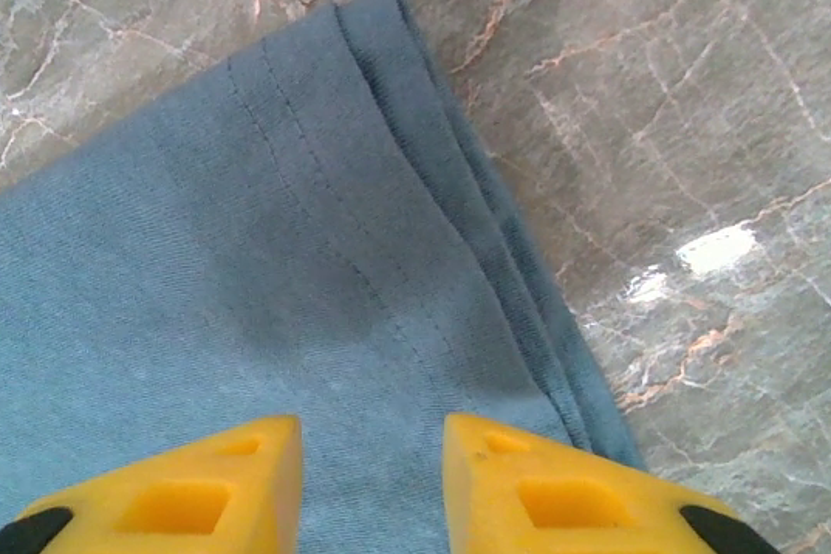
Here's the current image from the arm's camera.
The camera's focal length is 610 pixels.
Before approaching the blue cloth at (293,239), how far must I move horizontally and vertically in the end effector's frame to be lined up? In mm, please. Move 13 millimeters left and 24 millimeters up.
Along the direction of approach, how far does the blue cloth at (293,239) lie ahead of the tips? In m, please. 0.021 meters forward.
